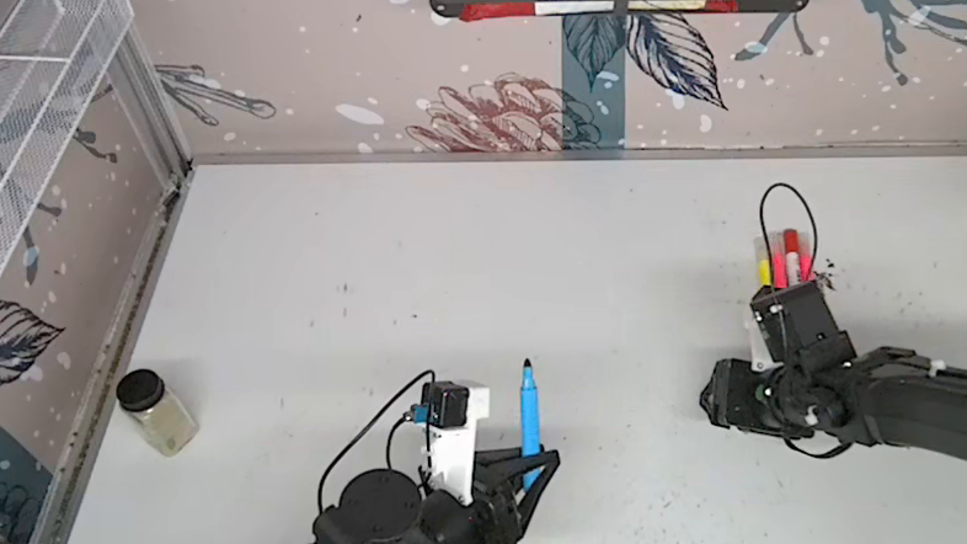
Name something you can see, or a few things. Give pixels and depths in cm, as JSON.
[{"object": "small glass spice jar", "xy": [148, 400], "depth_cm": 88.4}]
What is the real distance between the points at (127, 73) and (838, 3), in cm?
89.5
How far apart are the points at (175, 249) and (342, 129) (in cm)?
27.0
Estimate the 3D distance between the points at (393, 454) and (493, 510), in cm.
9.5
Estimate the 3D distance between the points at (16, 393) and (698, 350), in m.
0.736
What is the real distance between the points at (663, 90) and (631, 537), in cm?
59.4
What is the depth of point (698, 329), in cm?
108.3
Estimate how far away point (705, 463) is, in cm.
94.0
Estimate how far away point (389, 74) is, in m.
1.184
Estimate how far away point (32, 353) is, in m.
0.962
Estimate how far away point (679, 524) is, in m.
0.903
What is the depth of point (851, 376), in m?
0.709
